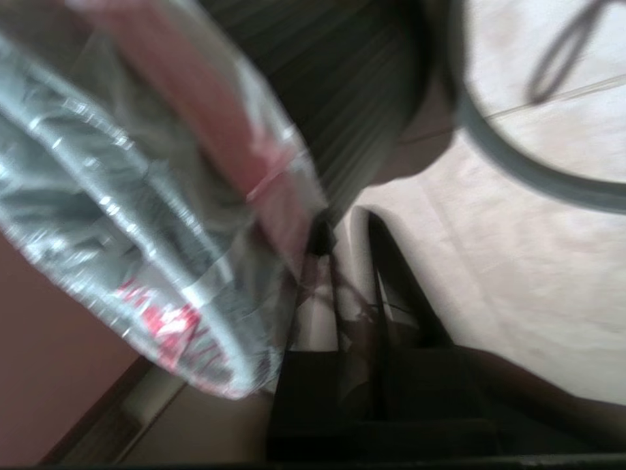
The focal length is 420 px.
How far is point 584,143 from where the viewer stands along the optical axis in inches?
12.21

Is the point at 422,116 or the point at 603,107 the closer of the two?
the point at 603,107

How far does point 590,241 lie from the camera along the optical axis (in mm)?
361

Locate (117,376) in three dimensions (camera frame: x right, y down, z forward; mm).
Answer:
(-370, 268, 790)

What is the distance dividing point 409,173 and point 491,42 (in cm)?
15.4

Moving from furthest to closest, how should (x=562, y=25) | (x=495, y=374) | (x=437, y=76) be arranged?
(x=495, y=374) → (x=437, y=76) → (x=562, y=25)

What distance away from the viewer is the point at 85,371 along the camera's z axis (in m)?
0.757

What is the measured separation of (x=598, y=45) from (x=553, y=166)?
98mm

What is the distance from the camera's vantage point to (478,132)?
1.140ft

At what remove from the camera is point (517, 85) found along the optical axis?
312 mm

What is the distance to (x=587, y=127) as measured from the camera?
0.301m

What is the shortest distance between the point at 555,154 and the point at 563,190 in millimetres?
30

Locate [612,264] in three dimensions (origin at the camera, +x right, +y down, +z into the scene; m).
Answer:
(0.262, 0.026, 0.363)

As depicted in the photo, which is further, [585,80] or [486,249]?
[486,249]

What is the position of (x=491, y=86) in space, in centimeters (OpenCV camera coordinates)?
(13.8, -11.5, 32.3)

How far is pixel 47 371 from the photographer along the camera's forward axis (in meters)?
0.721

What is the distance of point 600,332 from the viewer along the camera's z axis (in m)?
0.423

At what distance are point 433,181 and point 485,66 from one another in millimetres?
128

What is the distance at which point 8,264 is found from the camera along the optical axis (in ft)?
2.287

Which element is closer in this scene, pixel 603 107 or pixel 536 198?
pixel 603 107

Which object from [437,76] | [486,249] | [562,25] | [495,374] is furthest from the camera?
[495,374]

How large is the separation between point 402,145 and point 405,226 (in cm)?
10.9

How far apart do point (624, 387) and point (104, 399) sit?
80.6 cm
